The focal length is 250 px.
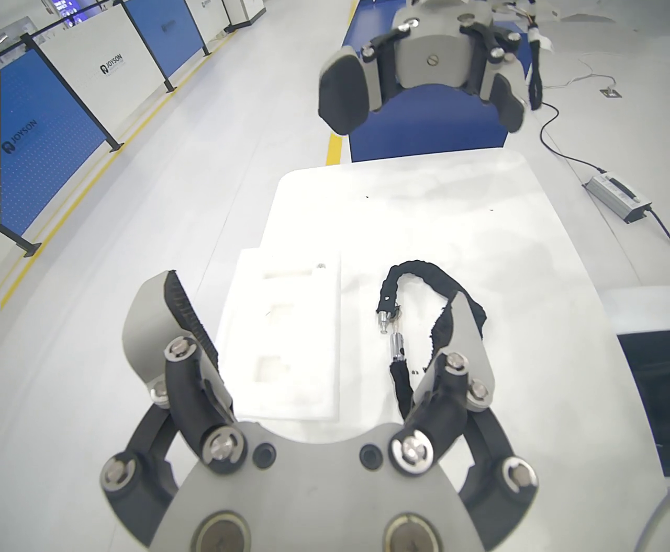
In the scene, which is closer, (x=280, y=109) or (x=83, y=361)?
(x=83, y=361)

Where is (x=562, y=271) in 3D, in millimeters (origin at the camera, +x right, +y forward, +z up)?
(402, 395, 15)

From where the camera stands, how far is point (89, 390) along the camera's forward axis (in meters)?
1.153

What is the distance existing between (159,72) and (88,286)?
3441 mm

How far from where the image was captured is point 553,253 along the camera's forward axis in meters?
0.414

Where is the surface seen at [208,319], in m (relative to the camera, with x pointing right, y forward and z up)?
(-0.560, 1.230, -0.193)

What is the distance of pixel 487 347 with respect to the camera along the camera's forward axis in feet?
1.175

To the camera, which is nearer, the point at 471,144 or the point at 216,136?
the point at 471,144

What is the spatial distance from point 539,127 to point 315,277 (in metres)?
2.038

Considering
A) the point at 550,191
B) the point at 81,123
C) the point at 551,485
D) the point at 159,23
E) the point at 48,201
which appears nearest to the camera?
the point at 551,485

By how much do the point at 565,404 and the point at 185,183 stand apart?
2361 mm

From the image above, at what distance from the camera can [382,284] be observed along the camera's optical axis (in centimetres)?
45.1

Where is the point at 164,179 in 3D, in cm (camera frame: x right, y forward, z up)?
(-133.8, 207.9, 86.2)

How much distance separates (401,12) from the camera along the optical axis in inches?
6.82

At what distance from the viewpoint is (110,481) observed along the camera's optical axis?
2.28 inches

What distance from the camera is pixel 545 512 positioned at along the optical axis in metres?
0.246

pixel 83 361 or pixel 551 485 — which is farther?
pixel 83 361

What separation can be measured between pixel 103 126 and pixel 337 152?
9.157ft

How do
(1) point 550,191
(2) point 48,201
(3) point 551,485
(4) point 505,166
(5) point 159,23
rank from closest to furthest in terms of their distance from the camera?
(3) point 551,485, (4) point 505,166, (1) point 550,191, (2) point 48,201, (5) point 159,23

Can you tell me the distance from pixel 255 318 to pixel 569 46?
149.09 inches

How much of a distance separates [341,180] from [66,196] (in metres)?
3.177

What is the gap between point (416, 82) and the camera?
0.202 meters

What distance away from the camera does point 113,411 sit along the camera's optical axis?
1072 millimetres
